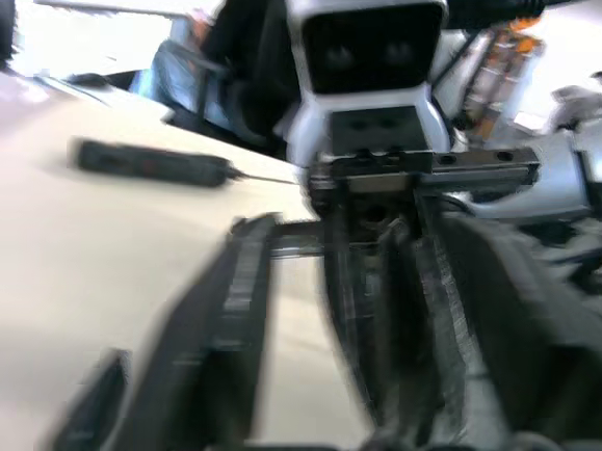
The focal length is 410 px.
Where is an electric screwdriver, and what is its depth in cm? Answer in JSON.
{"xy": [150, 160], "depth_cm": 45.3}
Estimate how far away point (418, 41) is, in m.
0.120
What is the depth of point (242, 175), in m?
0.528
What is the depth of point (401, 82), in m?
0.134
